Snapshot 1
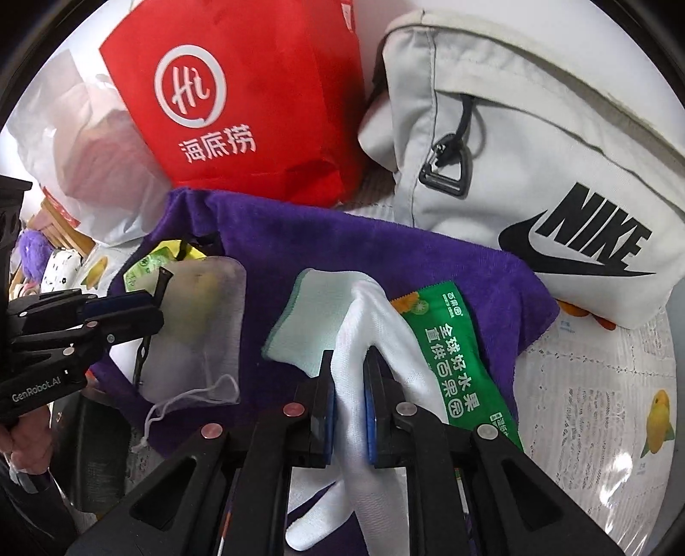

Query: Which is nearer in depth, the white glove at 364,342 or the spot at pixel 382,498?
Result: the spot at pixel 382,498
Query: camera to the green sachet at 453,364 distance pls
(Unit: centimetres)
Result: about 13.6 centimetres
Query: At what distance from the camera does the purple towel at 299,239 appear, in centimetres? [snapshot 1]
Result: about 21.2 centimetres
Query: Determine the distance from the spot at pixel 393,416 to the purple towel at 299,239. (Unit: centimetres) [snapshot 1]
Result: about 16.7 centimetres
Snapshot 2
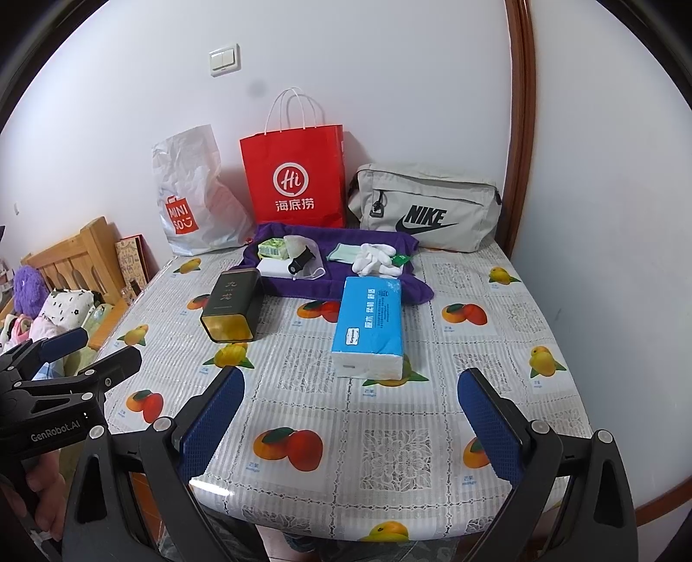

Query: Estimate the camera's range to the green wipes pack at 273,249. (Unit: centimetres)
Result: about 51.5 centimetres
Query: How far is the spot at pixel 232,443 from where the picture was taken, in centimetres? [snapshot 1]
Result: about 6.6 centimetres
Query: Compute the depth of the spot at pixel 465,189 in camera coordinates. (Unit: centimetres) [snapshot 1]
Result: about 14.1 centimetres
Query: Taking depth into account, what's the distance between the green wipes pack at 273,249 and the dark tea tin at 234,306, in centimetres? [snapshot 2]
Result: about 17.9 centimetres
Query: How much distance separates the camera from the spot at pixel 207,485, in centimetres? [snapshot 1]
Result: about 4.5 centimetres
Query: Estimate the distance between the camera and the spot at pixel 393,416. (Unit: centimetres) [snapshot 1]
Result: about 7.7 centimetres
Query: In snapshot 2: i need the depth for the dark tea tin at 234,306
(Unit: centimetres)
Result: about 37.5 centimetres
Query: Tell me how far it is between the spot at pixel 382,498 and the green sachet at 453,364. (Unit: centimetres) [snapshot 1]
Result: about 8.4 centimetres
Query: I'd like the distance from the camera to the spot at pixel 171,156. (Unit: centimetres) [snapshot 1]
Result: about 21.2 centimetres
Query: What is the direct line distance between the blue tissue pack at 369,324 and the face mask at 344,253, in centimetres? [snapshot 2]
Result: about 26.4 centimetres
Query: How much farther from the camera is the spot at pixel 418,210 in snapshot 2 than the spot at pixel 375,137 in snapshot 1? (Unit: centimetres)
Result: 38.3 centimetres
